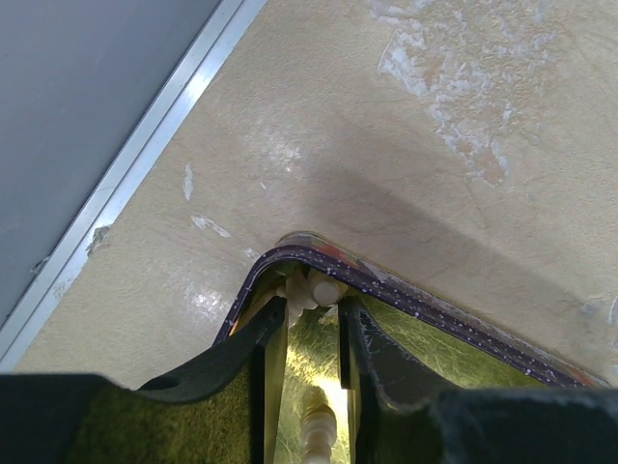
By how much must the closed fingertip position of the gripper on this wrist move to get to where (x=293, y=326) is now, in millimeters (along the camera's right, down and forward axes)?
(-10, 14, 30)

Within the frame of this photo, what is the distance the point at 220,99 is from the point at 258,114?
0.016 m

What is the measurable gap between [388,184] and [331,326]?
0.065 m

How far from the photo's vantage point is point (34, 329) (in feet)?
0.639

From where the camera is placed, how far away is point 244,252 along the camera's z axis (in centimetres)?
18.0

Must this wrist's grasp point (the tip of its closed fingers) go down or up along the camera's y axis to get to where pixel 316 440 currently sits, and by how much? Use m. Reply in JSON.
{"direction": "down", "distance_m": 0.061}

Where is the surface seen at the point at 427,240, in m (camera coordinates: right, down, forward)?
(0.051, 0.004, 0.174)

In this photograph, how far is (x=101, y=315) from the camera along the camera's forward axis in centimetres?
18.7

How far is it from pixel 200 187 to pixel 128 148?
0.040m

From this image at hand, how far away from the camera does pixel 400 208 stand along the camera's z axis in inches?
6.81

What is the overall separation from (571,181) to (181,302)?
17.5cm

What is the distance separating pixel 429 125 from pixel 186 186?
0.104 m

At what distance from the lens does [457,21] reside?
0.162 meters

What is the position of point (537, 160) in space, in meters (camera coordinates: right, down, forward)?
(0.096, -0.030, 0.167)

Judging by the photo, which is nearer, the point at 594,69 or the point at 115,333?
the point at 594,69

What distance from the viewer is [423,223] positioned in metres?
0.173

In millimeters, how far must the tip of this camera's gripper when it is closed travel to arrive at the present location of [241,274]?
47

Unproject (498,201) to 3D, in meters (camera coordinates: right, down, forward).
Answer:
(0.080, -0.013, 0.170)

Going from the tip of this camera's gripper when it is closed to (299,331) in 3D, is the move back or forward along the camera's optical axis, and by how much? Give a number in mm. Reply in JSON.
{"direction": "forward", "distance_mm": 30}

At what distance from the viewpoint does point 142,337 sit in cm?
18.7

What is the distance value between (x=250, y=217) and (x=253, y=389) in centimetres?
10.0

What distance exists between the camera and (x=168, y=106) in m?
0.179

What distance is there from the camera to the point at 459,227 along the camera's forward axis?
17.2 cm
